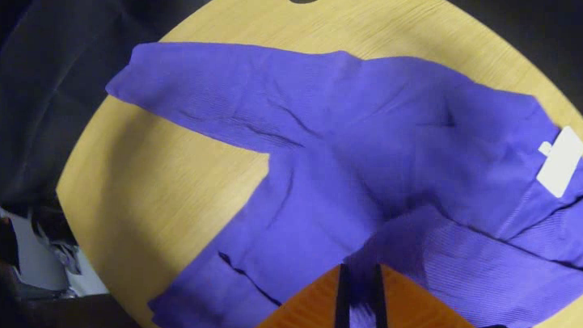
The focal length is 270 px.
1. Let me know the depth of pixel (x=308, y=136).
26.7 centimeters.
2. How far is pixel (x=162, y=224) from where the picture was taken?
30.8 centimeters.
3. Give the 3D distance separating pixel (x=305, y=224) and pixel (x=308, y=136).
10.2 centimeters.
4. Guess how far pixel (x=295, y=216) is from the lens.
26.0 centimeters.
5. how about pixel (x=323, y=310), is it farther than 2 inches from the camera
Yes.
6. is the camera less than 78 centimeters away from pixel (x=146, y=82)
Yes.
